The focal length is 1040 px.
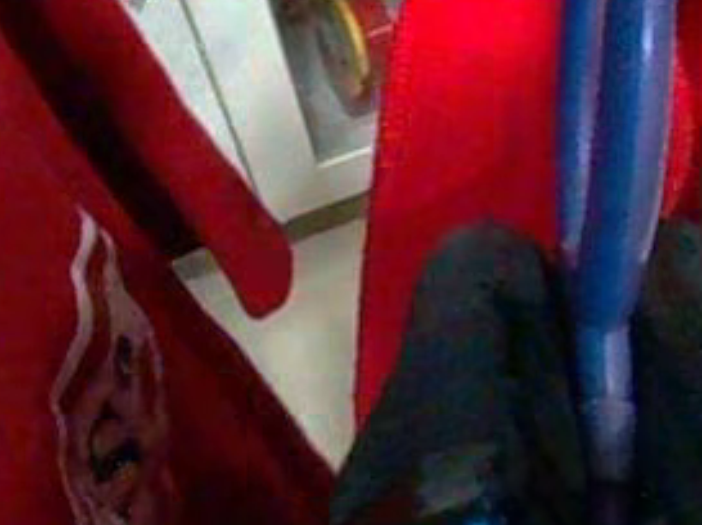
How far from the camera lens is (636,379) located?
7.3 centimetres

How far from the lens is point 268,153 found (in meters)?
0.924

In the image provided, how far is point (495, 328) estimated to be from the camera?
0.073 m

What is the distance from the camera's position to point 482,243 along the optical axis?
0.271ft

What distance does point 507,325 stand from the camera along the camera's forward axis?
0.073 m

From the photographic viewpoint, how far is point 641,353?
73 mm

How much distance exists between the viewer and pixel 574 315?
7.5 centimetres

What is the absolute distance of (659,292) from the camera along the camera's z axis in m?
0.075

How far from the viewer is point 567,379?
7.3cm
